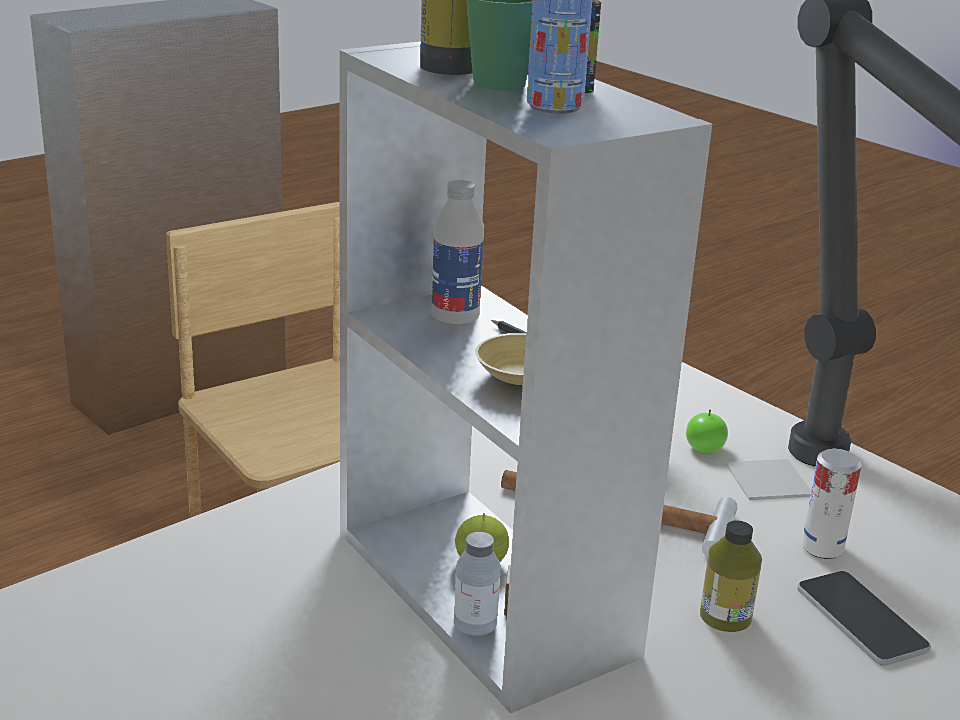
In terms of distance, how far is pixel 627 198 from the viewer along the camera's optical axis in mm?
1162

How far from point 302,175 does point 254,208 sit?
2.08 metres

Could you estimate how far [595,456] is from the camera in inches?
50.22

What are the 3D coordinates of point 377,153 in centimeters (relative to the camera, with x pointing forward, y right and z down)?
(142.8, -11.2, -22.6)

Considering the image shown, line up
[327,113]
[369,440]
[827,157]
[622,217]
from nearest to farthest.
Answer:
1. [622,217]
2. [369,440]
3. [827,157]
4. [327,113]

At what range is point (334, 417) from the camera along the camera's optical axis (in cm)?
286.2

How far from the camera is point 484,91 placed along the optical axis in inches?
49.21

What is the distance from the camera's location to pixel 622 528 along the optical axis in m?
1.34

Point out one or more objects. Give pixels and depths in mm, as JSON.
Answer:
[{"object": "bottle", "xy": [731, 579], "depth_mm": 1470}]

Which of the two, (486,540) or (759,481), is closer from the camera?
(486,540)

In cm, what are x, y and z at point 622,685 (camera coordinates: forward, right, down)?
(141.0, 15.4, 35.1)

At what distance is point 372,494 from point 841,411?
2.226ft

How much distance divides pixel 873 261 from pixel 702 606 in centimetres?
388.6

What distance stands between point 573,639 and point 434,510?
1.152 ft

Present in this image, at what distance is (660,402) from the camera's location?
4.255 ft

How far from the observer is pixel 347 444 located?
5.144 feet

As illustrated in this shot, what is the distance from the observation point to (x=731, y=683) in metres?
1.42

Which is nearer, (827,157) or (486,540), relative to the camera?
(486,540)
